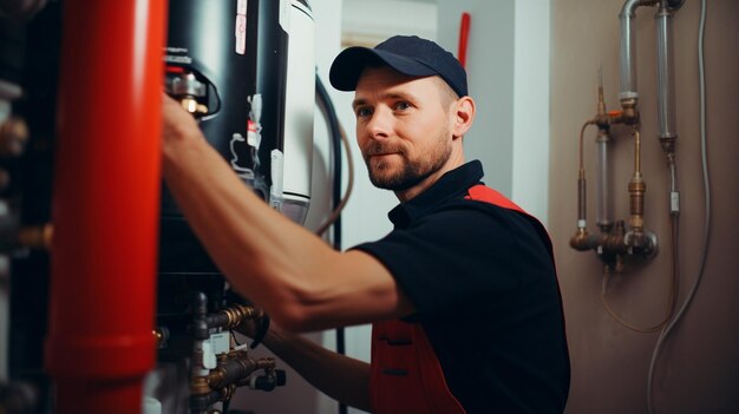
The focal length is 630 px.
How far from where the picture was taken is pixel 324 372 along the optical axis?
1434mm

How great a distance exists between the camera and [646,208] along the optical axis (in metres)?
1.48

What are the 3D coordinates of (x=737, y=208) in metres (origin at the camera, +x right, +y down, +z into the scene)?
(0.74, 0.00, 1.28)

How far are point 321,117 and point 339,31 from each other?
22 cm

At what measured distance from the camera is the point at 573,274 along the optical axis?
5.71 feet

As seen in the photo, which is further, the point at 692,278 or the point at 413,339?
the point at 692,278

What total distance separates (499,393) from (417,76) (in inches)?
24.6

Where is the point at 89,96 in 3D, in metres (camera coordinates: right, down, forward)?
(-0.21, -0.08, 0.47)

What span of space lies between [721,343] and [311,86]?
0.98m

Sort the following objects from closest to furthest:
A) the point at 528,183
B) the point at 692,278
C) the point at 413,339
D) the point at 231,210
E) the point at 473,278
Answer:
the point at 231,210 < the point at 473,278 < the point at 413,339 < the point at 692,278 < the point at 528,183

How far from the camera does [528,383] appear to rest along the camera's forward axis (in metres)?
1.08

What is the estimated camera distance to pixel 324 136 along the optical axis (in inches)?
61.7

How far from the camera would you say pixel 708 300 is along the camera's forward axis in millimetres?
1324

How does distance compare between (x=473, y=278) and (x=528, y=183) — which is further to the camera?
(x=528, y=183)

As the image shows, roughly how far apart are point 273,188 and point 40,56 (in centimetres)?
42

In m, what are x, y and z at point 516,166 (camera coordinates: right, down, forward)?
(0.43, -0.12, 1.84)

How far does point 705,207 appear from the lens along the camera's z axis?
1339 mm

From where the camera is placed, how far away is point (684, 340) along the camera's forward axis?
1.37 m

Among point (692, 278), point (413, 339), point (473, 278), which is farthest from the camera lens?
point (692, 278)

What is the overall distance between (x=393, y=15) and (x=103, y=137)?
2.95m

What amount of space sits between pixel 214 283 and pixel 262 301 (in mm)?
291

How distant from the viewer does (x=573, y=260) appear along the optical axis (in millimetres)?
1750
